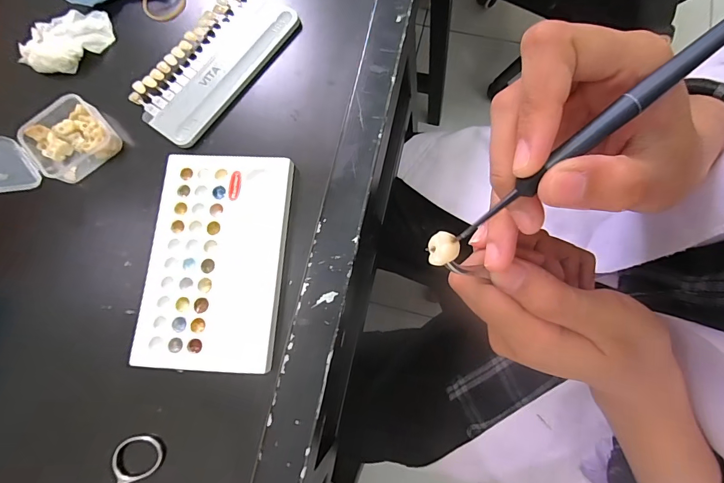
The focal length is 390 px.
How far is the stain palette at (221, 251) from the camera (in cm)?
28.0
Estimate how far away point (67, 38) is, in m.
0.32
